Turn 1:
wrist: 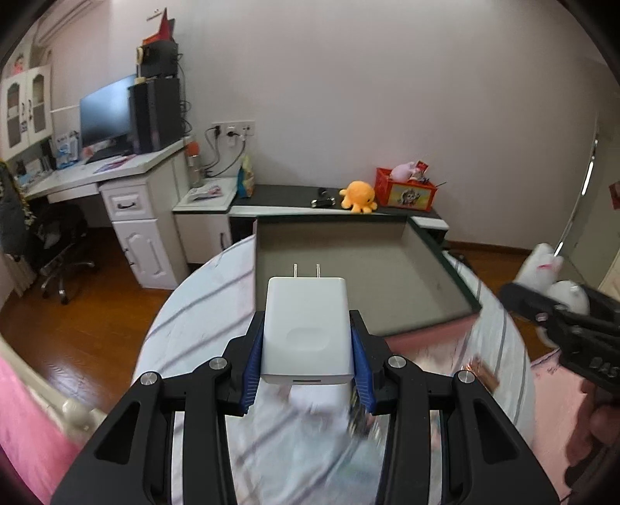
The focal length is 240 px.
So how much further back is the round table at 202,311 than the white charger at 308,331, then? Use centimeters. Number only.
18.7
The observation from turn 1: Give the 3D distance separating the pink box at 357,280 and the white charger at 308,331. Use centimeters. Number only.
26.3
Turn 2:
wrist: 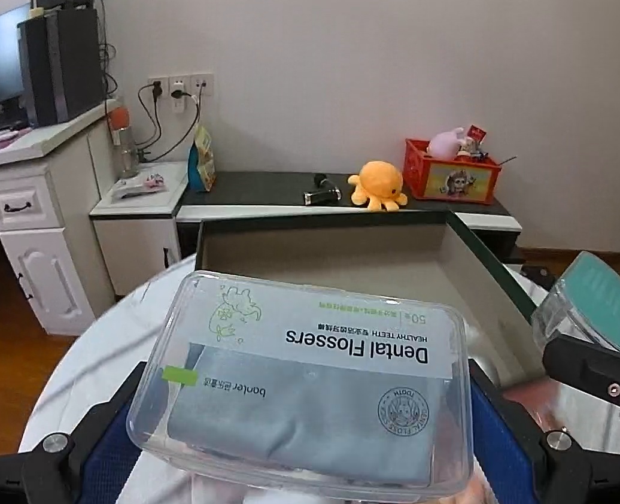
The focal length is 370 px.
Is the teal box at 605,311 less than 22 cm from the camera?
Yes
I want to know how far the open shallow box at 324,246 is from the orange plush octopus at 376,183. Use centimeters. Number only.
80.5
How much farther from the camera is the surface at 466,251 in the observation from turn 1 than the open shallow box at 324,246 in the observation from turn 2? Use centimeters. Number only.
130.2
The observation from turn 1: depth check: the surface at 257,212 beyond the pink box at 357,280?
Yes
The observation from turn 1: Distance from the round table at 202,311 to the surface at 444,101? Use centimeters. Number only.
158.7
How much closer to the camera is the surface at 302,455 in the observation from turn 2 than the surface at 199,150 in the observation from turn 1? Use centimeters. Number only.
113.9
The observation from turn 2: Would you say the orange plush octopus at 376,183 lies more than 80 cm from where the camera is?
Yes
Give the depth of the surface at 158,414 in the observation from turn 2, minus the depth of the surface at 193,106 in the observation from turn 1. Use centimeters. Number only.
-97.9
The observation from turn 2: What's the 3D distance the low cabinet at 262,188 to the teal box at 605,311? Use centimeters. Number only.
121.4
